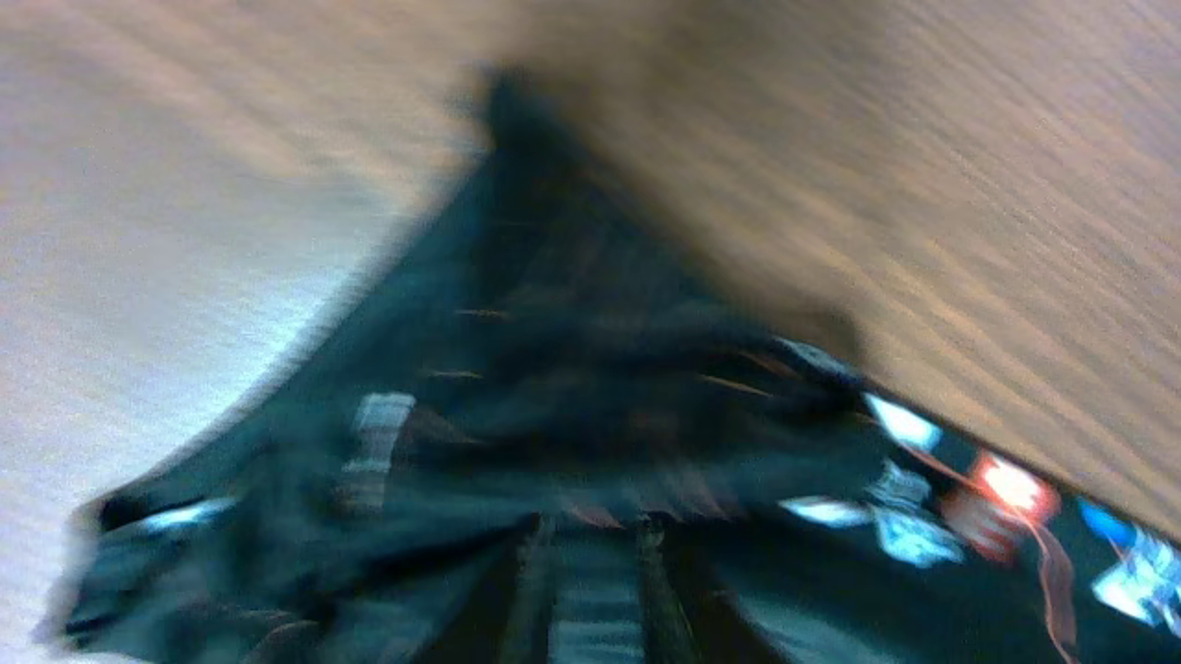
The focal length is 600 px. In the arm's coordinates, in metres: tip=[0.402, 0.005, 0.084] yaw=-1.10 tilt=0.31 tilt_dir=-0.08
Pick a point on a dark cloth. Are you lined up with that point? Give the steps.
Dark cloth: pixel (556, 436)
Where the gripper would land: (544, 386)
Error right in the image ≈ 0.003 m
Error up in the image ≈ -0.016 m
Image right, in the arm's axes = (cos(yaw), sin(yaw)) = (cos(-1.10), sin(-1.10)) = (0.454, -0.891)
Image up, in the arm's axes = (-sin(yaw), cos(yaw)) = (0.891, 0.454)
Move = error right · image right + error up · image up = 0.003 · (0.454, -0.891) + (-0.016) · (0.891, 0.454) = (-0.013, -0.010) m
Target = tip + move = (0.402, 0.005) + (-0.013, -0.010) = (0.389, -0.005) m
Distance to move = √((-0.013)² + (-0.010)²) = 0.016 m
Lined up (within 0.02 m)? 0.016 < 0.02, so yes
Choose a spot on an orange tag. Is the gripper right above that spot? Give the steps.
Orange tag: pixel (990, 515)
Where the gripper would land: (544, 386)
Error right in the image ≈ 0.161 m
Error up in the image ≈ -0.055 m
Image right, in the arm's axes = (cos(yaw), sin(yaw)) = (cos(-1.10), sin(-1.10)) = (0.454, -0.891)
Image up, in the arm's axes = (-sin(yaw), cos(yaw)) = (0.891, 0.454)
Move = error right · image right + error up · image up = 0.161 · (0.454, -0.891) + (-0.055) · (0.891, 0.454) = (0.024, -0.168) m
Target = tip + move = (0.402, 0.005) + (0.024, -0.168) = (0.426, -0.163) m
Distance to move = √(0.024² + (-0.168)²) = 0.170 m
Lined up (within 0.02 m)? 0.170 ≥ 0.02, so no
